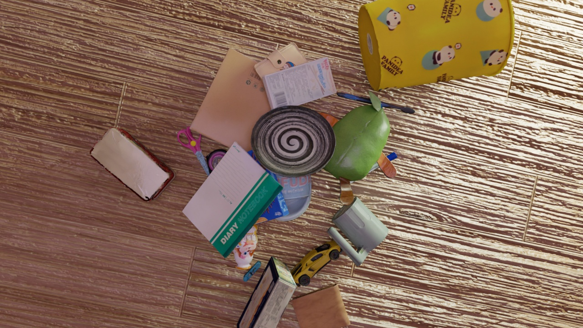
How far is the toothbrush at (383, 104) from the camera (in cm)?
98.3
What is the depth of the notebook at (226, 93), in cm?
94.4
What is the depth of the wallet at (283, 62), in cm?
95.2
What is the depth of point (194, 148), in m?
0.944
